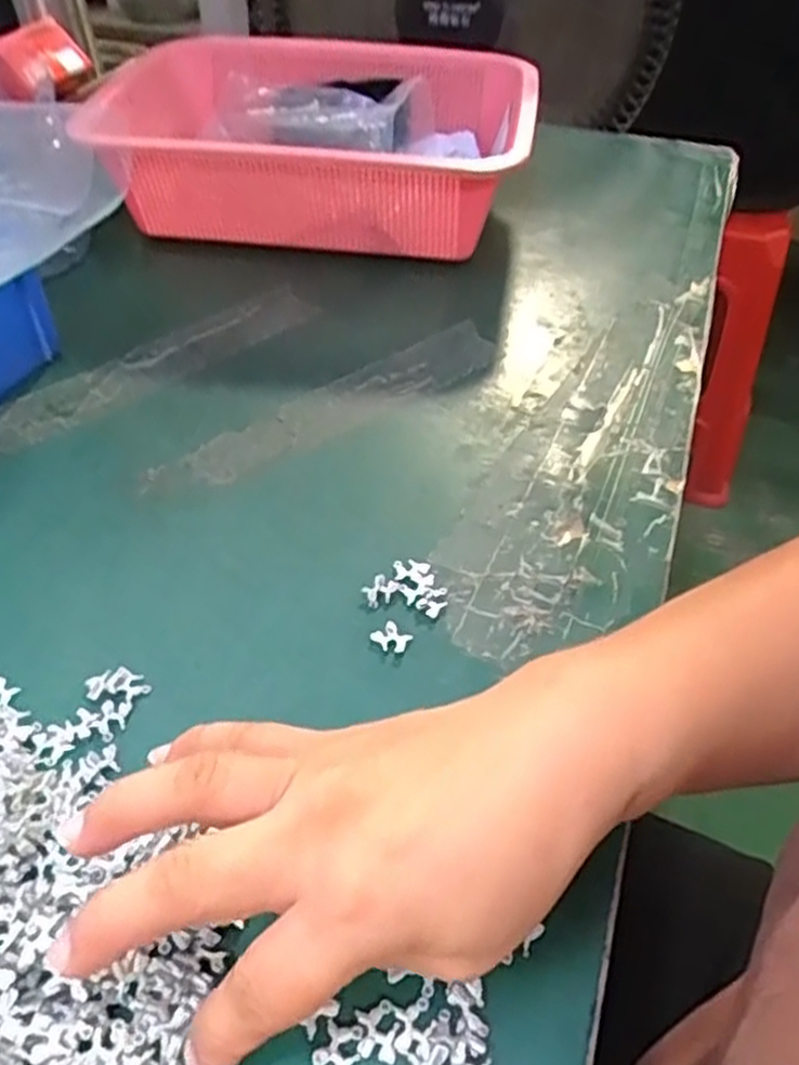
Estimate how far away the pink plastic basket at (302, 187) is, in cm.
59.1
